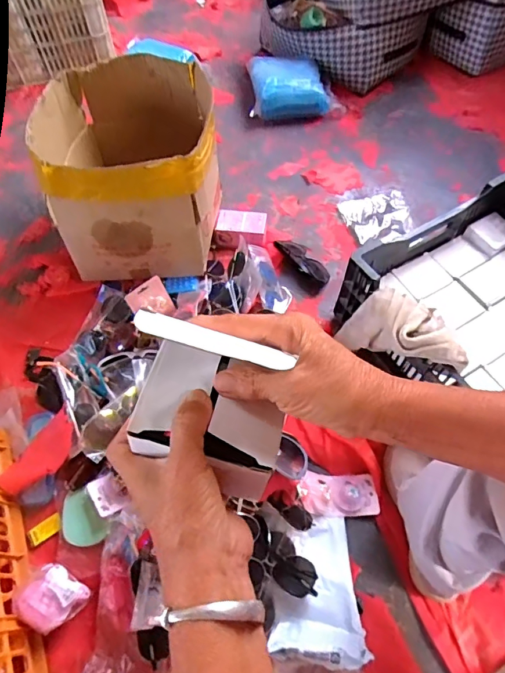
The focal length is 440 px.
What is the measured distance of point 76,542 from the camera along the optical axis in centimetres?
68.8

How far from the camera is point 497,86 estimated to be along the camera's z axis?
1.256 metres

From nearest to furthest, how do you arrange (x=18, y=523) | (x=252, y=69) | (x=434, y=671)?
1. (x=434, y=671)
2. (x=18, y=523)
3. (x=252, y=69)

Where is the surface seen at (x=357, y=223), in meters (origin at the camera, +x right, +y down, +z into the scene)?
(0.237, -0.257, 1.003)

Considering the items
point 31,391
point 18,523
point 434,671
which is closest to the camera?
point 434,671

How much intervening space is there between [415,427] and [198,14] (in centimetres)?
172.1

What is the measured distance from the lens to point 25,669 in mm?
590

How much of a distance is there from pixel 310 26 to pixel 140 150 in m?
0.534

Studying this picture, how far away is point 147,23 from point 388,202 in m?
1.089

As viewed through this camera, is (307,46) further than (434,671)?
Yes

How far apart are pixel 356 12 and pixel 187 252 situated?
0.789m

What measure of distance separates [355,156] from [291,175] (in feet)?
0.597

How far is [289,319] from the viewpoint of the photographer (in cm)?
28.1

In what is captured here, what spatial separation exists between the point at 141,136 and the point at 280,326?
90.2 cm

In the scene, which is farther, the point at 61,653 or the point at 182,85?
the point at 182,85

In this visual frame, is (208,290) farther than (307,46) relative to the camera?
No

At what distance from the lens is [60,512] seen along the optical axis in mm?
703

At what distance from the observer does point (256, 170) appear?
3.603 feet

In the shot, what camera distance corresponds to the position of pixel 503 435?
258 millimetres

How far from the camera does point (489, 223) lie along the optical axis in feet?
2.820

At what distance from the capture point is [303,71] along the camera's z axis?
115.1 cm

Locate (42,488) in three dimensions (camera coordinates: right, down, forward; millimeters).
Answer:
(-343, 248, 721)

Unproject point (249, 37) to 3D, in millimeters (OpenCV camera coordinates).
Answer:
(-8, -888, 1315)
